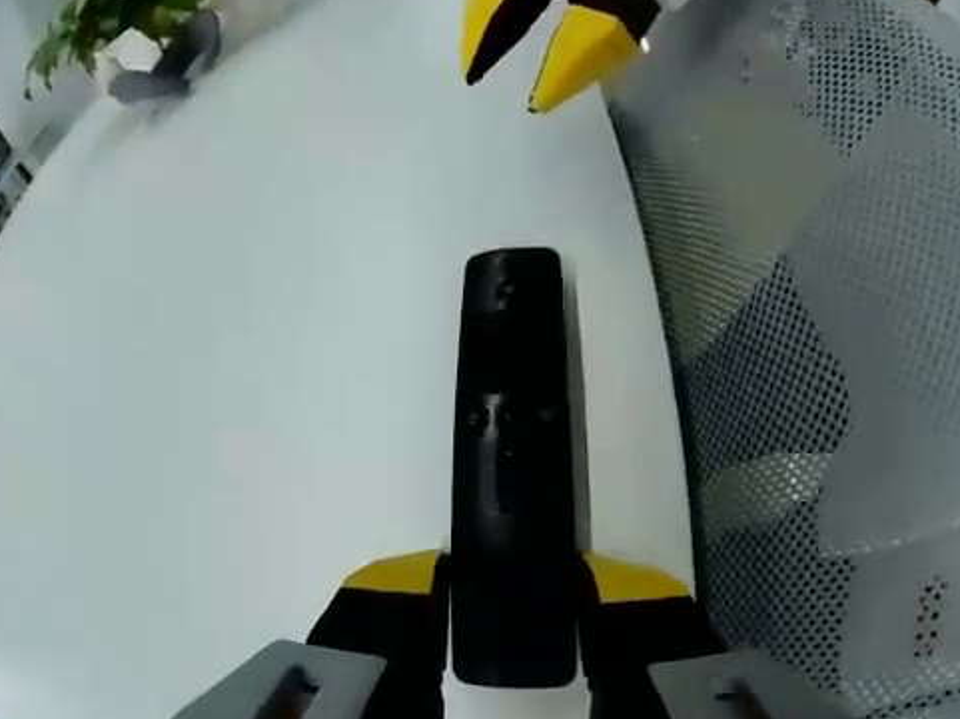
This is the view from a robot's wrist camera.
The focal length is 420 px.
Question: How much jaw opening does the black remote control at (511, 460) require in meters? Round it. Answer in JSON.
Answer: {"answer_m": 0.04}

Question: Tell me which of the black remote control at (511, 460) and the white table at (222, 370) sits nearer to the lens. Answer in JSON.
Answer: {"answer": "black remote control"}

